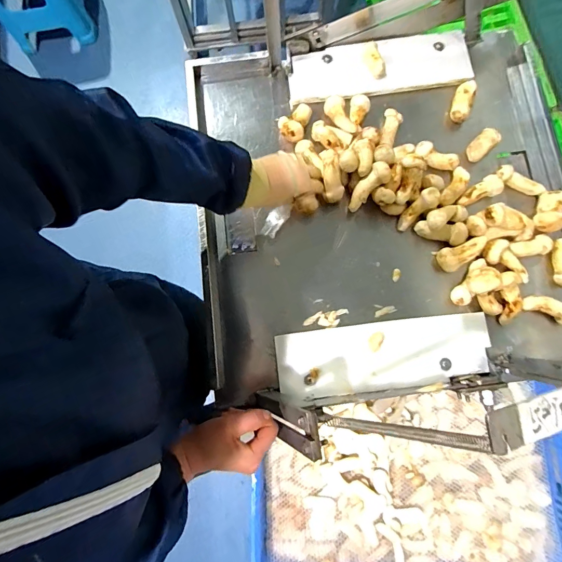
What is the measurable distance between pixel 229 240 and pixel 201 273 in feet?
0.254

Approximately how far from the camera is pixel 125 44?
1.694 meters

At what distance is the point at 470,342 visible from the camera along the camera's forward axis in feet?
1.734

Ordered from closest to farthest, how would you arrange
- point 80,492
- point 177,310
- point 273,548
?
point 80,492, point 177,310, point 273,548

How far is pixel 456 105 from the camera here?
1.876 ft

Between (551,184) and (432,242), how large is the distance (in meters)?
0.217

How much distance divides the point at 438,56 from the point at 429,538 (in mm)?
895

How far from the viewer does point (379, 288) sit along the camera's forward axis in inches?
22.15

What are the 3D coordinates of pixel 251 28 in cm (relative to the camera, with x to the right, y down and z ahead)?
(-11.2, -96.3, 129.9)

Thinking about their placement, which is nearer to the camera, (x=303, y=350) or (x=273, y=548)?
(x=303, y=350)

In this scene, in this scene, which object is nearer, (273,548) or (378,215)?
(378,215)

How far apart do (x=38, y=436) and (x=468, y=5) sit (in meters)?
0.754

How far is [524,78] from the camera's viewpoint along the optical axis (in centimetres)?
58.7

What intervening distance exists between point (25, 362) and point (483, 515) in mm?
865

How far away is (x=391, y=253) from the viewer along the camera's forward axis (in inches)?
22.44

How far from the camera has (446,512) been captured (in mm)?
717

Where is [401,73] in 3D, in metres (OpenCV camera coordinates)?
(0.210, -0.363, 0.598)

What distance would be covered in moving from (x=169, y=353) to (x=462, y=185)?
508 millimetres

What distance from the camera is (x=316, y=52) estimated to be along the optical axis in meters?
0.606

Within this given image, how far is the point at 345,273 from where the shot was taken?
572 mm

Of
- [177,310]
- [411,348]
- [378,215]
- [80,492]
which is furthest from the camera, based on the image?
[378,215]

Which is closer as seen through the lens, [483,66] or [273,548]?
[483,66]

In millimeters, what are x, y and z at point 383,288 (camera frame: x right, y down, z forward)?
(164, 11, 562)
